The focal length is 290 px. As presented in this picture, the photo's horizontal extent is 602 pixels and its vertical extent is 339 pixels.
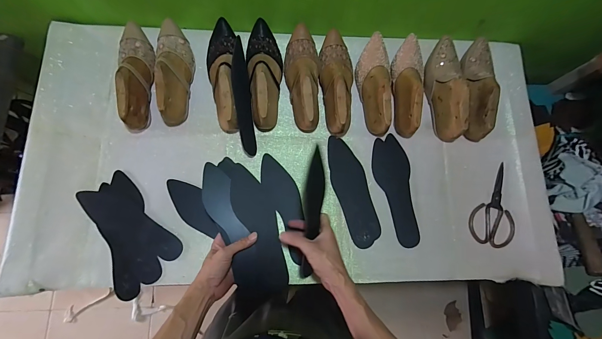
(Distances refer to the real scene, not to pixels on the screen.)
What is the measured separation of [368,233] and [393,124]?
11.04 inches

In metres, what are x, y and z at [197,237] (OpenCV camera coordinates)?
(-0.229, 0.152, 0.645)

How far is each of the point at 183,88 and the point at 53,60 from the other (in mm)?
340

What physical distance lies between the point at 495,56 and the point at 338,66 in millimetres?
482

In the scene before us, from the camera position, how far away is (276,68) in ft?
2.259

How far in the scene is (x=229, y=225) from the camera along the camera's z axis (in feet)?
1.895

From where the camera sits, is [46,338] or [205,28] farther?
[46,338]

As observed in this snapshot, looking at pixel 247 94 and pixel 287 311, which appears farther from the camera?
pixel 247 94

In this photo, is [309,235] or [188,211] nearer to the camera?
[309,235]

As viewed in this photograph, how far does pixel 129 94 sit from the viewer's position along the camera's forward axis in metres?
0.613

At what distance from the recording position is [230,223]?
578 mm

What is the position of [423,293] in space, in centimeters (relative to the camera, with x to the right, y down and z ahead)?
(61.1, 61.7, 144.2)

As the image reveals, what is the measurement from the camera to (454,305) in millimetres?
1437

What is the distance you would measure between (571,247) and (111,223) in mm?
1156

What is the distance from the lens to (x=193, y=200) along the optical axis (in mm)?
659

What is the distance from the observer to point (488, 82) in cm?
69.1

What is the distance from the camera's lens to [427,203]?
0.716 metres

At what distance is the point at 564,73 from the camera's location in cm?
95.0

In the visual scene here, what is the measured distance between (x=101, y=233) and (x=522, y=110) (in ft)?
3.536

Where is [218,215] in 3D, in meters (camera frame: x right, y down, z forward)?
(-0.166, 0.092, 0.580)

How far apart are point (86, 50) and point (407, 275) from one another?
929mm

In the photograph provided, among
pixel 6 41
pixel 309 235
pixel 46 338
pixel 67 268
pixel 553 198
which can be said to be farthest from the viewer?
pixel 46 338

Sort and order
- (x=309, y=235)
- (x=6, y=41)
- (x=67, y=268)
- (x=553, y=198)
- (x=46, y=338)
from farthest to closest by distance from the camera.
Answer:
(x=46, y=338) → (x=553, y=198) → (x=6, y=41) → (x=67, y=268) → (x=309, y=235)
